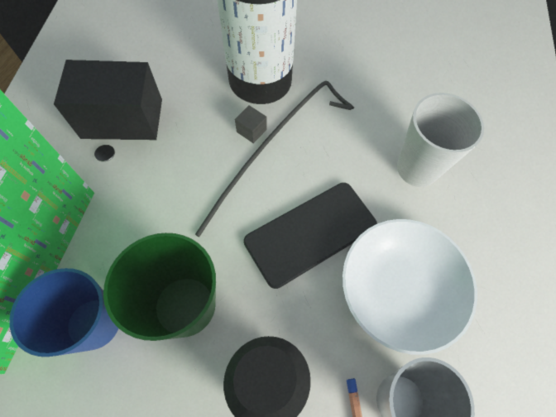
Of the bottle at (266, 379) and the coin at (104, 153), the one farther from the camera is the coin.
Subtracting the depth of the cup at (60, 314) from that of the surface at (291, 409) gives -15.8 cm.
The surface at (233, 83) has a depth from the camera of 52.9 cm.
